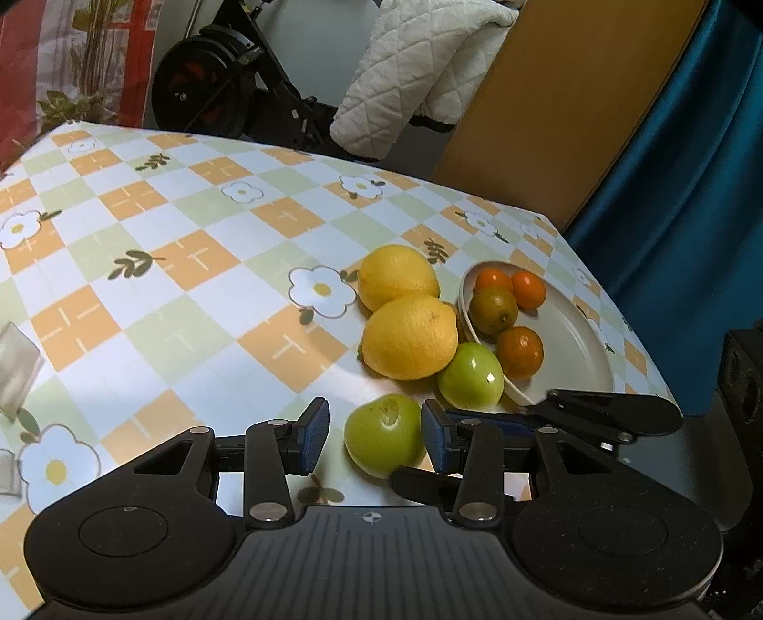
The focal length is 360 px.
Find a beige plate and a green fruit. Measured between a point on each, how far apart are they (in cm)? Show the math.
Beige plate: at (576, 362), depth ≈ 33.6 cm
Green fruit: at (382, 431), depth ≈ 16.6 cm
Gap in the image plane ≈ 21.2 cm
Depth gap = 33.6 − 16.6 = 17.0 cm
Total distance = √(gap in the image plane² + depth gap²) = √(21.2² + 17.0²) = 27.2 cm
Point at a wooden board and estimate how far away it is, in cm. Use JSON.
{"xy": [576, 76], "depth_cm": 46.3}
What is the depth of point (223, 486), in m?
0.16
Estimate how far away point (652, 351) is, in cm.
51.4
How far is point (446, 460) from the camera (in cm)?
10.4
